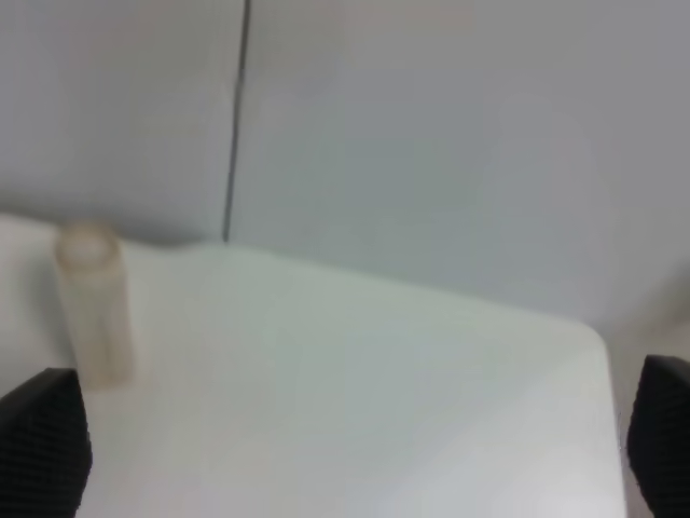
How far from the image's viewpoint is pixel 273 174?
1.758 ft

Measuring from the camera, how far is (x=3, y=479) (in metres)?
0.089

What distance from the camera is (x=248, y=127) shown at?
0.497 meters

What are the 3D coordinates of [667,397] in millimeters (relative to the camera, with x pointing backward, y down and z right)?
(-112, 23, 54)

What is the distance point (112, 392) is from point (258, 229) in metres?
0.183

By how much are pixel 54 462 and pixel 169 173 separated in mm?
462

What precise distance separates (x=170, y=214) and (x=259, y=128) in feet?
0.450

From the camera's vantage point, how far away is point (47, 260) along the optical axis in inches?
22.61

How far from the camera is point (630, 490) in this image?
575 millimetres

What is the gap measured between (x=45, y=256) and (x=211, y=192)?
0.518 feet

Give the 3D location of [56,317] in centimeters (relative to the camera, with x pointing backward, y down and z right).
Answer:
(-54.0, 4.7, -23.7)

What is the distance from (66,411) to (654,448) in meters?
0.100

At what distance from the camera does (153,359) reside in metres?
0.536

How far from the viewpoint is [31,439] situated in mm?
96

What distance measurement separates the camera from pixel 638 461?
121 mm

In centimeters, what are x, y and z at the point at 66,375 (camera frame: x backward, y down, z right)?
(-11.0, 1.9, -4.7)

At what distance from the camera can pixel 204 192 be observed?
55.8 centimetres
